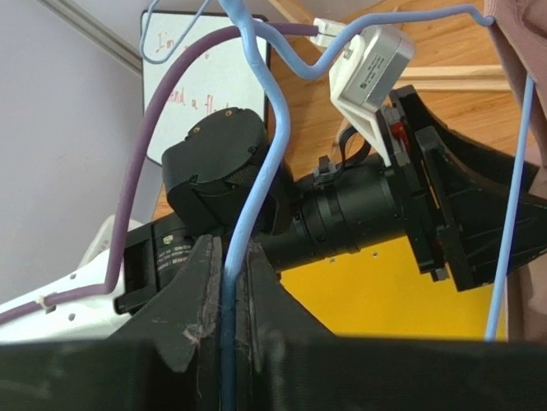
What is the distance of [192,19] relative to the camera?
84.9 centimetres

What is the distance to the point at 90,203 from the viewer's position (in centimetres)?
103.0

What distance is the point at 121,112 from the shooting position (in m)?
1.10

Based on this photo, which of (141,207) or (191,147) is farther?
(141,207)

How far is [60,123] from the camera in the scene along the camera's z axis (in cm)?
99.4

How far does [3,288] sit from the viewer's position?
34.96 inches

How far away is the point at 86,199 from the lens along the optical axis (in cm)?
102.4

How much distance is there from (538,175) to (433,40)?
46.5cm

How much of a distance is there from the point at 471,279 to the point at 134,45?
38.27 inches

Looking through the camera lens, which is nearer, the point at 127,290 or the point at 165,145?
the point at 127,290

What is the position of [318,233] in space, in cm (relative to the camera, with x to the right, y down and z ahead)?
(2.7, 1.7, 33.6)

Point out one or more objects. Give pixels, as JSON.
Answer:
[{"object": "blue hanger", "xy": [280, 134]}]

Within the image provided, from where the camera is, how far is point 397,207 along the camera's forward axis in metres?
0.32

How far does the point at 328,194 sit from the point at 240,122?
2.96 inches

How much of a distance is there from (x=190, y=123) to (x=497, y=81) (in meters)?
0.50

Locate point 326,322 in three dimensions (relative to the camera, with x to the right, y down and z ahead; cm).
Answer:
(5.3, 12.2, 56.7)

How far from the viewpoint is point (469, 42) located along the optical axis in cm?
72.5

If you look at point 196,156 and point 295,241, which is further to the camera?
point 295,241
